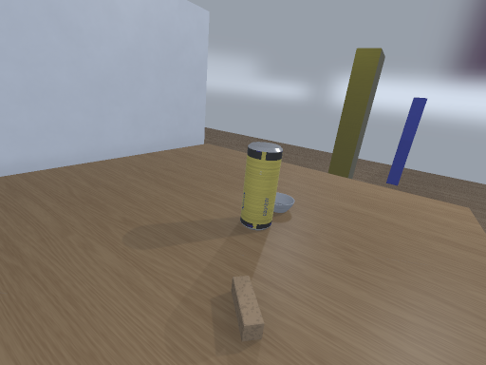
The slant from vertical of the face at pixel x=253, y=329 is 1°.
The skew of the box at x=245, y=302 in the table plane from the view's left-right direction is 78°.
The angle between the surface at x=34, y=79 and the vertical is 0°.
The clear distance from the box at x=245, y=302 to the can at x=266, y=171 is 12.3 centimeters.
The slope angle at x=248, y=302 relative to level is 0°.
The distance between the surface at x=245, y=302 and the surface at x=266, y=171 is 18.0 centimeters.
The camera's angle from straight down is 70°.
